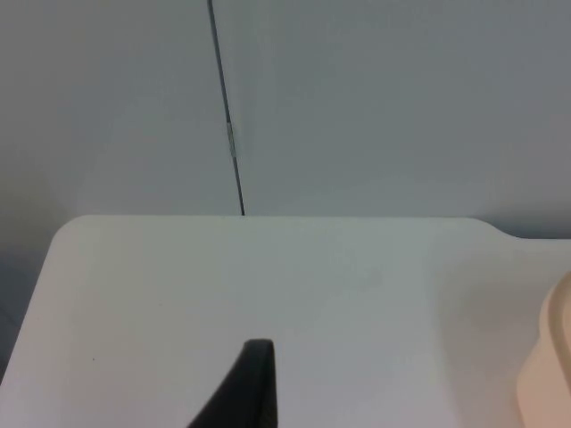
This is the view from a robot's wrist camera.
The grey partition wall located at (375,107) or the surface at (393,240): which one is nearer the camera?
grey partition wall located at (375,107)
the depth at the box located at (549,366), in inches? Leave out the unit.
16.1
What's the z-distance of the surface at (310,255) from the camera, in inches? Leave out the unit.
24.1
